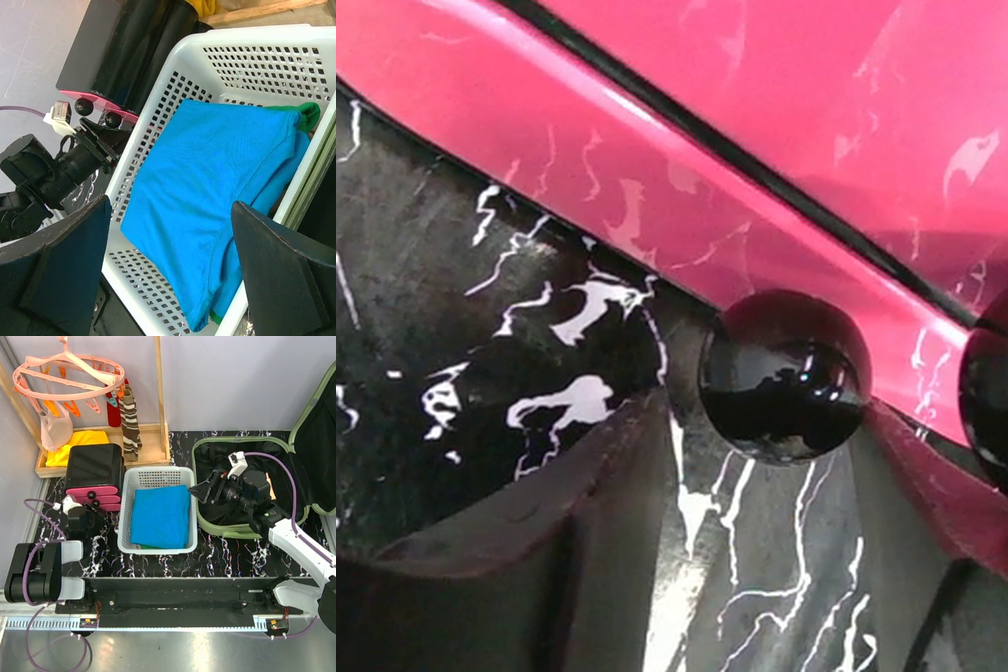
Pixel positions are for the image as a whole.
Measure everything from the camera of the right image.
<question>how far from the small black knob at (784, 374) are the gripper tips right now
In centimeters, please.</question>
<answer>Something like 3.4 cm.</answer>
